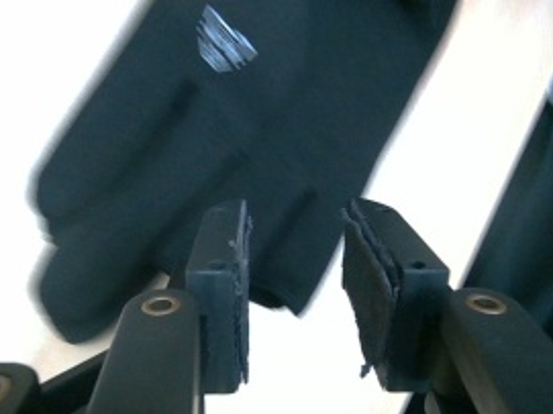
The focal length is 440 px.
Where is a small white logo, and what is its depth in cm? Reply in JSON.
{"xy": [227, 49], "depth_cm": 16.9}
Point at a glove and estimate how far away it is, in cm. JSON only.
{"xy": [243, 107], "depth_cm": 17.0}
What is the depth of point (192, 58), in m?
0.166
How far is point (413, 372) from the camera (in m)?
0.086
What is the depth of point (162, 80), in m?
0.163
